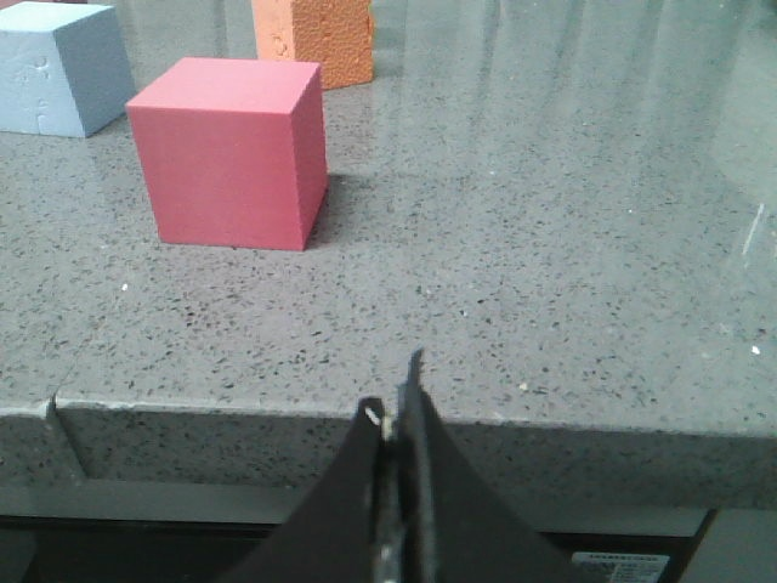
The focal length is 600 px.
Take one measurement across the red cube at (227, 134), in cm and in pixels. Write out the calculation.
Real span ≈ 8.1 cm
Edge pixels: (223, 244), (230, 60)
Span in the image = √((230 - 223)² + (244 - 60)²) = 184 px
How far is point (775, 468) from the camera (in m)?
0.182
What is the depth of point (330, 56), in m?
0.401
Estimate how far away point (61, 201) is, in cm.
28.6
